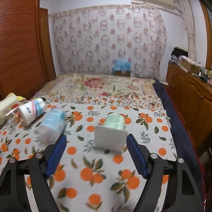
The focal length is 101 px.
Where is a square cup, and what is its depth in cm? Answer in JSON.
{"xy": [111, 136], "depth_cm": 18.1}
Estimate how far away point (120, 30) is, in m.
1.393
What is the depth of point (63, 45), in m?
1.758
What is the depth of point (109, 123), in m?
0.194
